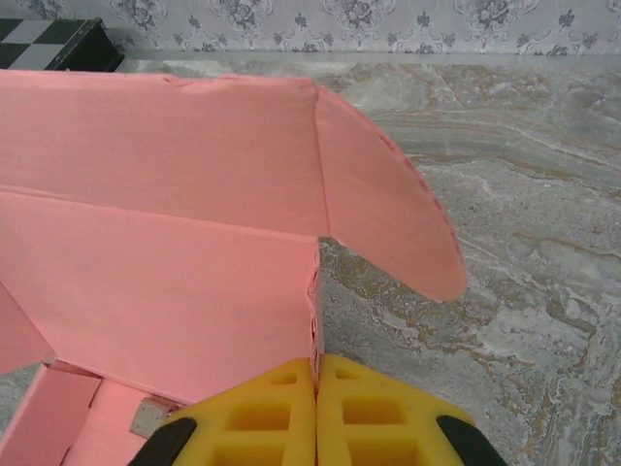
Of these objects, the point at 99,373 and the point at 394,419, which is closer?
the point at 394,419

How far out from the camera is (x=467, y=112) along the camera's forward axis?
29.7 cm

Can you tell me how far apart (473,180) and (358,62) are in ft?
0.526

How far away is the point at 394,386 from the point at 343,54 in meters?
0.345

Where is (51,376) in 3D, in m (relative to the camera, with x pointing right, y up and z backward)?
(-0.130, -0.071, -0.188)

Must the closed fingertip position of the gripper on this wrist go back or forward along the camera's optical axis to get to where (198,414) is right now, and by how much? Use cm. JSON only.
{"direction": "back", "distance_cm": 2.7}

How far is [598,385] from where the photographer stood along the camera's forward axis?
19.0cm

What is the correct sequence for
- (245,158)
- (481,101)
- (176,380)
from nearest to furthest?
(245,158) → (176,380) → (481,101)

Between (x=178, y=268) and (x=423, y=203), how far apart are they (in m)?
0.073

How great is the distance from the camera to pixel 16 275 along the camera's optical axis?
140 millimetres

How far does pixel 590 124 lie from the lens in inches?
10.78

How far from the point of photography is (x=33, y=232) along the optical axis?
0.393 feet

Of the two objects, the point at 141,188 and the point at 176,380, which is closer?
the point at 141,188

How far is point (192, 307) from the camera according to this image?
0.394 feet

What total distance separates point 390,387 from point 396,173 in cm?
4.2

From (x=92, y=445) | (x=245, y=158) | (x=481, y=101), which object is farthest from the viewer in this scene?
(x=481, y=101)

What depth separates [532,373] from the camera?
0.198 metres

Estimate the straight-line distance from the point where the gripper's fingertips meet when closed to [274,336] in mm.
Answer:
26

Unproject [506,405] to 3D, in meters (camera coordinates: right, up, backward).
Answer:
(0.100, -0.088, -0.192)

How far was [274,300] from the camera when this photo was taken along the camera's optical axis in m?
0.105

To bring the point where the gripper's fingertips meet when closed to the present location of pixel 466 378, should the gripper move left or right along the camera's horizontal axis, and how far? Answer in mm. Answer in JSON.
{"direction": "right", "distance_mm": 81}

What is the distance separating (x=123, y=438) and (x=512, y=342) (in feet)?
0.726

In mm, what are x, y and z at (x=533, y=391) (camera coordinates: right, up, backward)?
(114, -81, -193)

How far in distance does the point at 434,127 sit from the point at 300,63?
0.475 ft

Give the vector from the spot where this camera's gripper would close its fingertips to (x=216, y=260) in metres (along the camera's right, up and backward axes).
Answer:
(-0.027, 0.028, -0.009)

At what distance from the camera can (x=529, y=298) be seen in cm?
21.7
